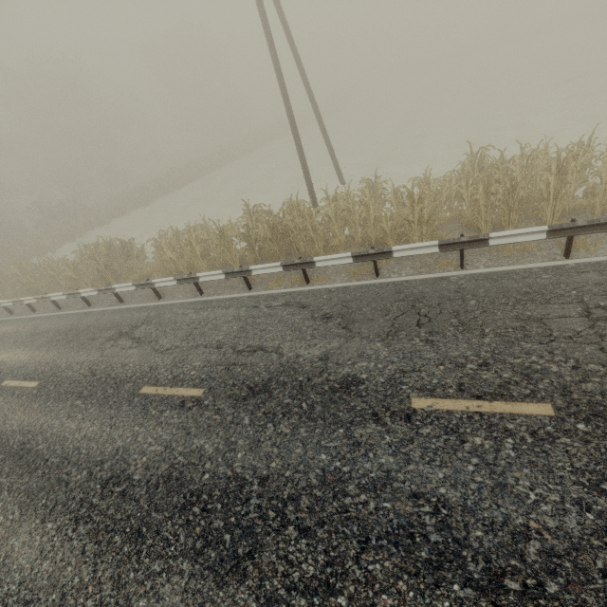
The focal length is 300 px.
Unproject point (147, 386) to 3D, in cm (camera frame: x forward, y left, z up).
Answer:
(697, 358, -191)

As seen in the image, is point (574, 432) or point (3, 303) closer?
point (574, 432)

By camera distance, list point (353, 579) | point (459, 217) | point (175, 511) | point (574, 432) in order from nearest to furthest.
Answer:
point (353, 579), point (574, 432), point (175, 511), point (459, 217)

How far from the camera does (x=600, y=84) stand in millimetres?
18578

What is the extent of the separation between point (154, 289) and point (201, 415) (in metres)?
6.76

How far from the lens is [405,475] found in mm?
3943

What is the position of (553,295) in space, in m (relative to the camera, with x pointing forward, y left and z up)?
(5.61, -4.62, 0.15)

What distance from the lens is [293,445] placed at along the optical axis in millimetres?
4746

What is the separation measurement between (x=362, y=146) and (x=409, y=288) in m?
21.3

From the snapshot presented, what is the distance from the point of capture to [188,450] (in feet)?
17.3

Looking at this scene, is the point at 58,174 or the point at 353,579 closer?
the point at 353,579

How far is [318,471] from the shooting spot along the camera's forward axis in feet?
14.2

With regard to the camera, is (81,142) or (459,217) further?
(81,142)

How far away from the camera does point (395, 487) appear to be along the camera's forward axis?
3875mm

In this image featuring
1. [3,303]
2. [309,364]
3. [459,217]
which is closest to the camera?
[309,364]

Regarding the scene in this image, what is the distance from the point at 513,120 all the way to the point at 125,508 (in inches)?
967

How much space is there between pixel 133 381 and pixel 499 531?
7.40 meters

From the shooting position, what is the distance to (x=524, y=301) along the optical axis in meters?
5.70

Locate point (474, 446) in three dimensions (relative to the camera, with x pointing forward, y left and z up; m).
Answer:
(3.96, -2.24, -1.86)

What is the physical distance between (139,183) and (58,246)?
24044 mm

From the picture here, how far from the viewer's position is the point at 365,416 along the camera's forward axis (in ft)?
15.6
